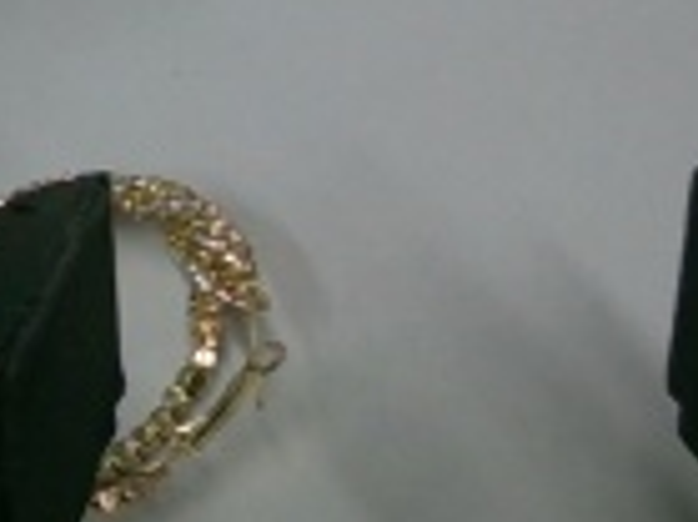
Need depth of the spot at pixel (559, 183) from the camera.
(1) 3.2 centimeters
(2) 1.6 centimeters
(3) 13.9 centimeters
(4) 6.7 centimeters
(3)
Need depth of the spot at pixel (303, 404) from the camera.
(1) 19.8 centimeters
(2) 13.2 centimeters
(2)
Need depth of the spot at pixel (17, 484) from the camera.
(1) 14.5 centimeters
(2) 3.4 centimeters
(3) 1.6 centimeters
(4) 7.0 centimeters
(4)
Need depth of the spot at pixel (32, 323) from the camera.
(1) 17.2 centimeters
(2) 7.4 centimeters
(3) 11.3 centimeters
(2)
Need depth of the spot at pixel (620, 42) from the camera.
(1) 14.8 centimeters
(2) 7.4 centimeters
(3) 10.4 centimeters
(1)
